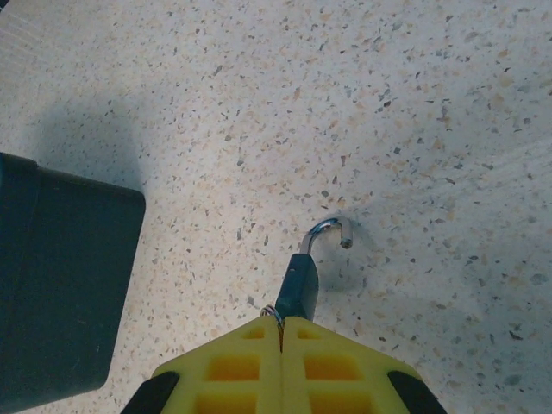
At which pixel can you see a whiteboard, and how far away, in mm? can't see any whiteboard
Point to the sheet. not in the image
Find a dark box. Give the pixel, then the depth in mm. <52, 276>, 165 millimetres
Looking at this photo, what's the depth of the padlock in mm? 102
